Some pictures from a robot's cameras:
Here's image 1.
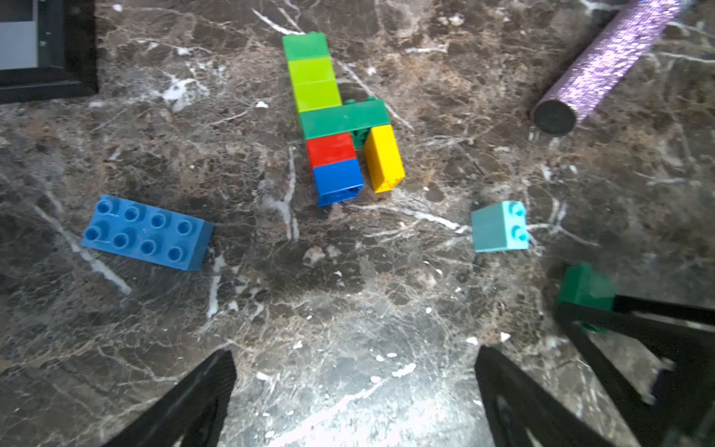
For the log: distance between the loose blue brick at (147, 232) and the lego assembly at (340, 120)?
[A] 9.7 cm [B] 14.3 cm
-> [B] 14.3 cm
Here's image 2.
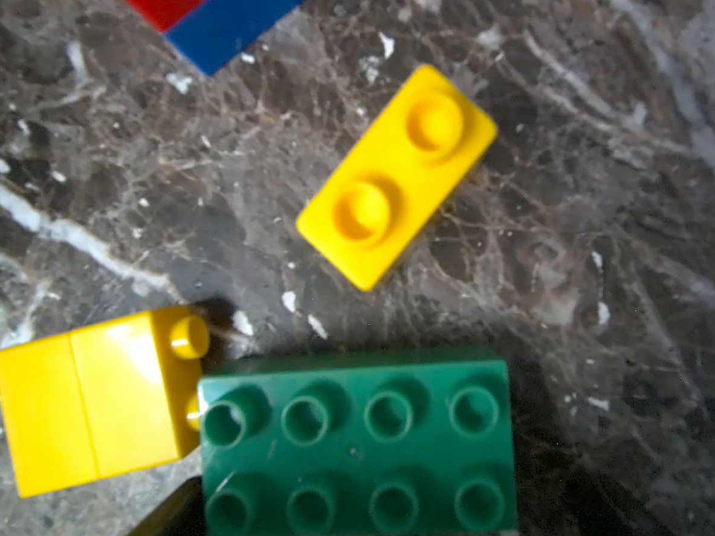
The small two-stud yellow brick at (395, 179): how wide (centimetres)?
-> 1.6 cm
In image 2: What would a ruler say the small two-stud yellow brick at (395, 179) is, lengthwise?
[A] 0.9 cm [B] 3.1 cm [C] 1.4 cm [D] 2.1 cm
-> [B] 3.1 cm
